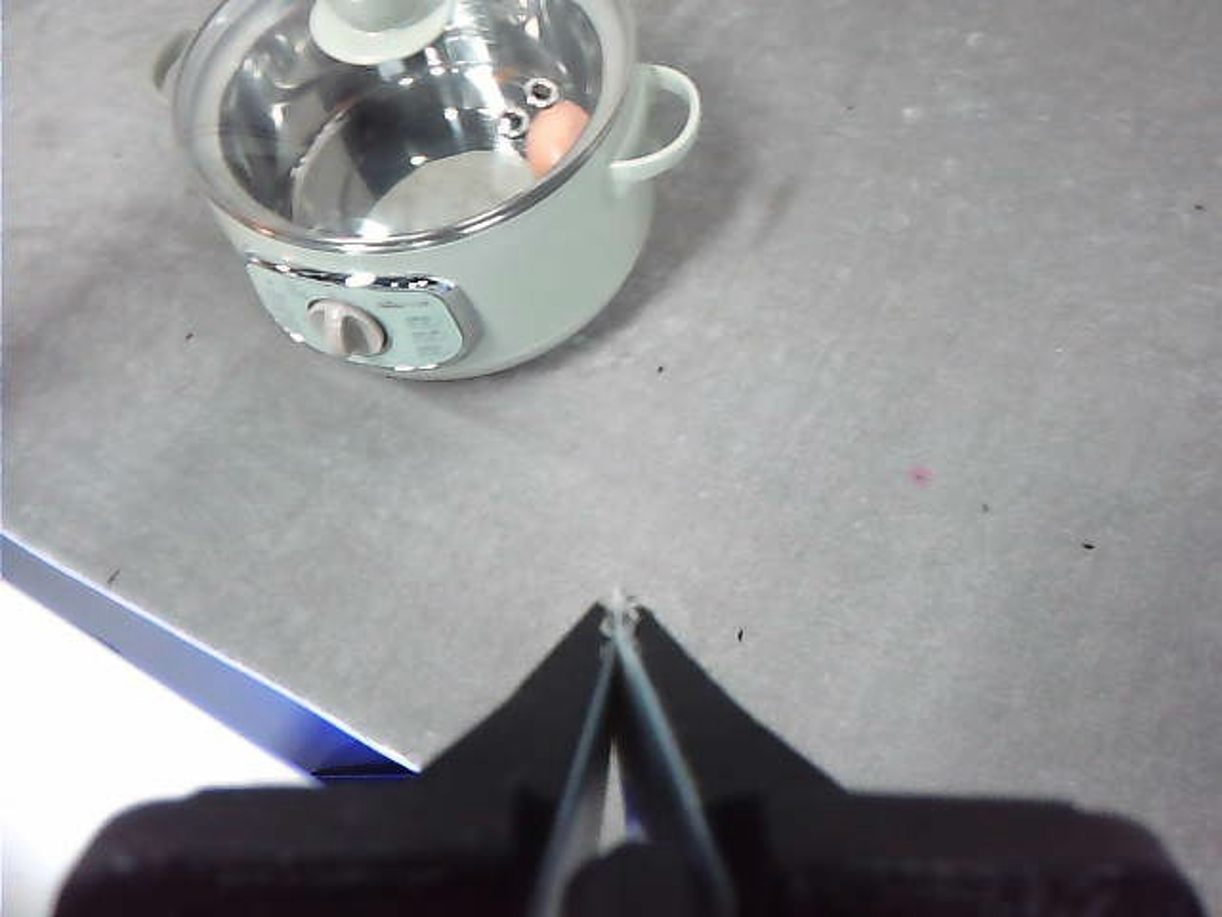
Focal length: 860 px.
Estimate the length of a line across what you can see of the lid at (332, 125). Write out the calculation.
Actual span ≈ 21.9 cm
Edge pixels: (176, 125), (608, 125)
Apparent span = 608 − 176 = 432 px
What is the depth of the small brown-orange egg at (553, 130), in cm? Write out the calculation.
Actual span ≈ 4.6 cm
Edge pixels: (527, 158), (579, 105)
Apparent span = √((579 − 527)² + (158 − 105)²) = 74 px
Depth = focal length × actual span / apparent span = 860 × 4.6 / 74 = 53.5 cm
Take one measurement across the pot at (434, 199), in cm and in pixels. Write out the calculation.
Actual span ≈ 22.6 cm
Edge pixels: (203, 189), (652, 189)
Apparent span = 652 − 203 = 449 px
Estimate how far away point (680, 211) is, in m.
0.556
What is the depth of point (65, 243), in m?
0.583
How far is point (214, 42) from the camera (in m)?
0.457
